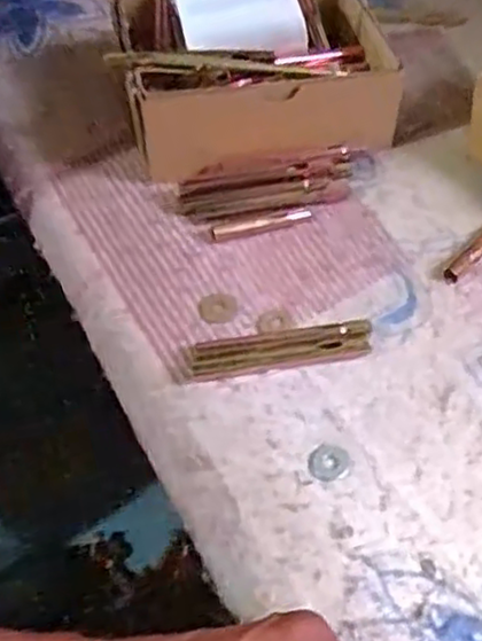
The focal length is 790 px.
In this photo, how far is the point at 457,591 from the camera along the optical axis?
38.4cm

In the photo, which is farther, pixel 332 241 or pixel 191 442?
pixel 332 241

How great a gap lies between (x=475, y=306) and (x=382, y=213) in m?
0.09

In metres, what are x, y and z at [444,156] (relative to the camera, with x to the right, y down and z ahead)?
(0.145, -0.117, 0.541)

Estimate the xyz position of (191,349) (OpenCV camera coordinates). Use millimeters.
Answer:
(-28, 16, 472)

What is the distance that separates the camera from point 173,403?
0.45 metres

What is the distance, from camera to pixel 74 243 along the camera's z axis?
53.9 cm

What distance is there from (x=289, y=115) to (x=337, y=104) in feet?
0.11

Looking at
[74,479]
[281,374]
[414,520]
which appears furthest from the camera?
[74,479]

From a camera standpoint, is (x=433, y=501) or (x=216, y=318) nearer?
(x=433, y=501)

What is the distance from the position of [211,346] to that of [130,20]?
0.27 metres

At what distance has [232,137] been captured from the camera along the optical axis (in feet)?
1.70

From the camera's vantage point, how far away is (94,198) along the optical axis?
540mm

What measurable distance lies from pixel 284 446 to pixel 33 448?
16.36 inches

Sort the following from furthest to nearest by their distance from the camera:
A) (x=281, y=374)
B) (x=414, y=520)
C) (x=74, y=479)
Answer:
(x=74, y=479) → (x=281, y=374) → (x=414, y=520)

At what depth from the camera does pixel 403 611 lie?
37.8cm

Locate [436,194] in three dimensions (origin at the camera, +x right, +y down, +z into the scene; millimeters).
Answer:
(135, -87, 527)

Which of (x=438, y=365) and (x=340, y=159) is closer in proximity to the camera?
(x=438, y=365)

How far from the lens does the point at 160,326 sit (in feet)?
1.58

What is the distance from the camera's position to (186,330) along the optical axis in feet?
1.57

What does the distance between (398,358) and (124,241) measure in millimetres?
190

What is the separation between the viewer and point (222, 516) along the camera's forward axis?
41.7 centimetres

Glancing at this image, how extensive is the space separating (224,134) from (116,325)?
0.14m
